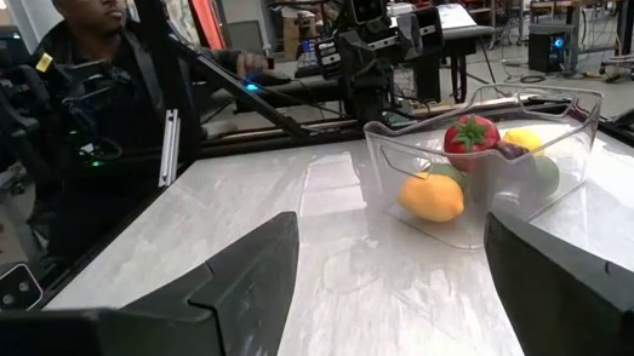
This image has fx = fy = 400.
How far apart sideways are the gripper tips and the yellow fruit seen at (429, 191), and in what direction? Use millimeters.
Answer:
right: 67 millimeters
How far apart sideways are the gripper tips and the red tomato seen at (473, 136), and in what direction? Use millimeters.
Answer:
right: 116 millimeters
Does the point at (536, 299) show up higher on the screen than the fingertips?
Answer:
no
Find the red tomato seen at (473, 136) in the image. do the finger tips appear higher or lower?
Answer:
lower
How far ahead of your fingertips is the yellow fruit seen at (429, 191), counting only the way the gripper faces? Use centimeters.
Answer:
27.6 centimeters
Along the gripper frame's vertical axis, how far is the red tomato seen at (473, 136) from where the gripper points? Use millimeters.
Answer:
down: 65 millimeters
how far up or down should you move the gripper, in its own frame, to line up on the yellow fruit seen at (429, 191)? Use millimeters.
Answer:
down: 114 millimeters
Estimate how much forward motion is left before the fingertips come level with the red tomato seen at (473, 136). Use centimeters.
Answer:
31.2 centimeters
